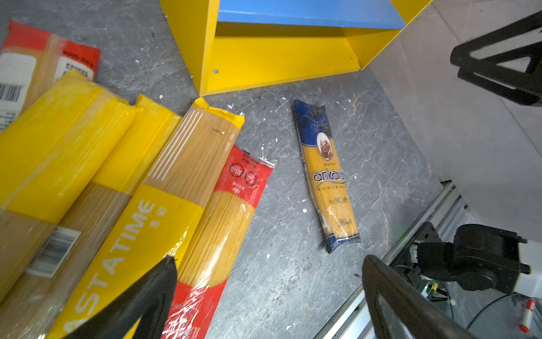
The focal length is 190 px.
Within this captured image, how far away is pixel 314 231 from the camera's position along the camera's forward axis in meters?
0.34

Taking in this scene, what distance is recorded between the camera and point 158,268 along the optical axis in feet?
0.28

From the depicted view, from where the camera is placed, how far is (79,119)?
209 mm

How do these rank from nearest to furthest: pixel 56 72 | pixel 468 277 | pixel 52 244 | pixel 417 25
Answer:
pixel 52 244 < pixel 56 72 < pixel 468 277 < pixel 417 25

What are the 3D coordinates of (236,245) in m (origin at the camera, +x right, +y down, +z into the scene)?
(-0.047, 0.107, 0.257)

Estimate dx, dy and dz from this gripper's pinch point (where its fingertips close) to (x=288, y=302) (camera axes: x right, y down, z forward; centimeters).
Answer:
(2.7, 14.5, 18.5)

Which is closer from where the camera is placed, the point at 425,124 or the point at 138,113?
the point at 138,113

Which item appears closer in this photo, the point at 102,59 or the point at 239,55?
the point at 102,59

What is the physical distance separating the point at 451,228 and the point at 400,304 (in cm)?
61.2

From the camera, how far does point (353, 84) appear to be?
0.54 metres

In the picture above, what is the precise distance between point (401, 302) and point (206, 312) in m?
0.23

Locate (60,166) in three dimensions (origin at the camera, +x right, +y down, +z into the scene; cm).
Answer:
(-20.9, 0.6, 18.8)

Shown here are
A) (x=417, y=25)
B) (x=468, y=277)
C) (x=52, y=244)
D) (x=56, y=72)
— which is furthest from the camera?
(x=417, y=25)

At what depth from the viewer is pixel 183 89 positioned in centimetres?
32.6

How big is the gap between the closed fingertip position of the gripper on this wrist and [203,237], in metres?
0.17

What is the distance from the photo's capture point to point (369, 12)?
396 mm

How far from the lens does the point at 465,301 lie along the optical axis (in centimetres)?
41.8

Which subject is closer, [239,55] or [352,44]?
[239,55]

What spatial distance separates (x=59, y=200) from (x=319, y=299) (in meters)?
0.34

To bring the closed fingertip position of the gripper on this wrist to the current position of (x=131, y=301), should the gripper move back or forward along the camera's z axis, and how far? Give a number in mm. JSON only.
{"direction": "back", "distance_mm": 27}

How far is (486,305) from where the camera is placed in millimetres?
440

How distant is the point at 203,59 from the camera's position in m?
0.27

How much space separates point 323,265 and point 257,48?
42.3 centimetres

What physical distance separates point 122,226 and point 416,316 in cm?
24.4

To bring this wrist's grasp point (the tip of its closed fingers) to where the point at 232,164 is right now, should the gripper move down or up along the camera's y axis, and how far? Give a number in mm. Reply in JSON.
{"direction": "up", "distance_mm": 45}

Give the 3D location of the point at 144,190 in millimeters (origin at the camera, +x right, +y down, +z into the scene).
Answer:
(-145, 32, 219)

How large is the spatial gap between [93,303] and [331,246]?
0.967 feet
